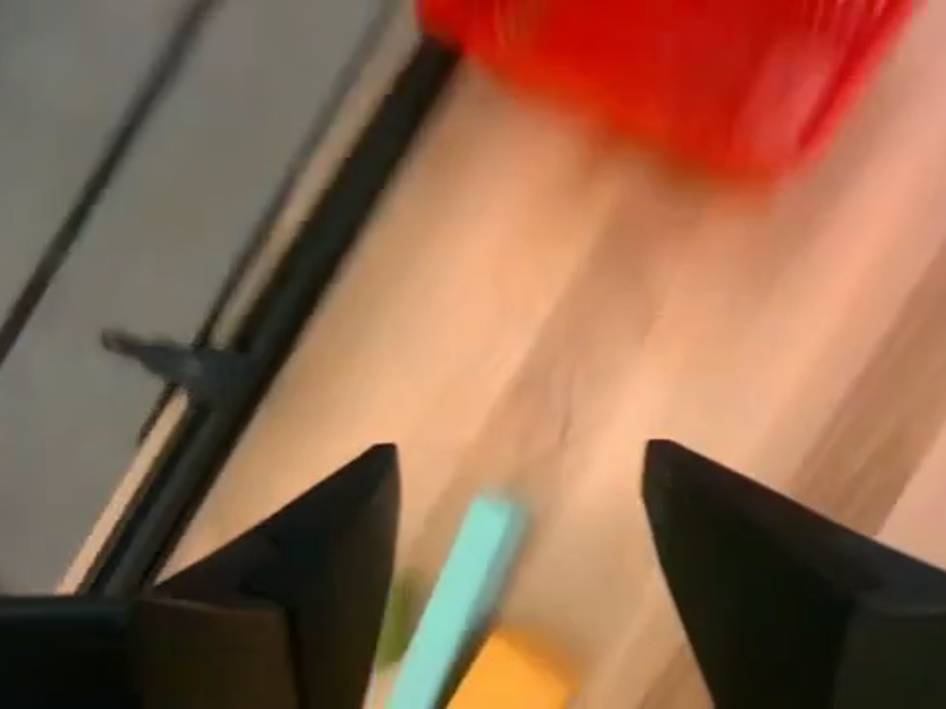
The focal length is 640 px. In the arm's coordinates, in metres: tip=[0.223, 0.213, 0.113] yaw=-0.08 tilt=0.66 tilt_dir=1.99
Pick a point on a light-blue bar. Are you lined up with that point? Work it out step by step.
Light-blue bar: at (468, 576)
Spot straight below the gripper: (615, 486)
Gap right in the image: about -0.045 m
Gap up in the image: about -0.029 m
Image right, in the arm's axes = (cos(yaw), sin(yaw)) = (cos(-0.08), sin(-0.08)) = (0.997, -0.080)
Image up, in the arm's axes = (-sin(yaw), cos(yaw)) = (0.080, 0.997)
Move = gap right * image right + gap up * image up = -0.045 * (0.997, -0.080) + (-0.029) * (0.080, 0.997) = (-0.047, -0.025) m
Goal = tip + move = (0.223, 0.213) + (-0.047, -0.025) = (0.176, 0.188) m
Length of the move = sqrt((-0.047)^2 + (-0.025)^2) = 0.053 m
Lined up (within 0.02 m)? 0.053 >= 0.02, so no
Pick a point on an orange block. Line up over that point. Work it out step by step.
Orange block: at (507, 674)
Spot straight below the gripper: (615, 486)
Gap right in the image: about -0.039 m
Gap up in the image: about -0.063 m
Image right, in the arm's axes = (cos(yaw), sin(yaw)) = (cos(-0.08), sin(-0.08)) = (0.997, -0.080)
Image up, in the arm's axes = (-sin(yaw), cos(yaw)) = (0.080, 0.997)
Move = gap right * image right + gap up * image up = -0.039 * (0.997, -0.080) + (-0.063) * (0.080, 0.997) = (-0.044, -0.060) m
Goal = tip + move = (0.223, 0.213) + (-0.044, -0.060) = (0.179, 0.153) m
Length of the move = sqrt((-0.044)^2 + (-0.060)^2) = 0.074 m
Lined up before the move (within 0.02 m)? 0.074 >= 0.02, so no
